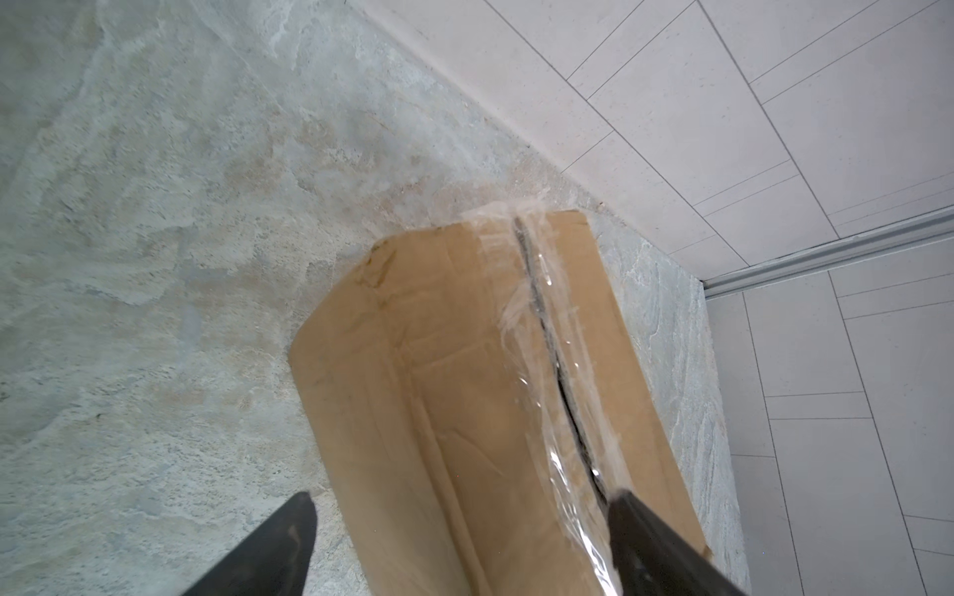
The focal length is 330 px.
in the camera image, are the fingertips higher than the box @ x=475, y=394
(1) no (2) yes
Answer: (1)
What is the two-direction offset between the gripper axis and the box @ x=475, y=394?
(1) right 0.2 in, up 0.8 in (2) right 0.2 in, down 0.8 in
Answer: (1)
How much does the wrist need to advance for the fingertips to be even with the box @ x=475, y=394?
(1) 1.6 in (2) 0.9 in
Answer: (2)
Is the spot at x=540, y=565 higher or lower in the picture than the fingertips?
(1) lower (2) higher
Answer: (1)
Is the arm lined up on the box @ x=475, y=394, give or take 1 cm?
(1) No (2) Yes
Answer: (1)
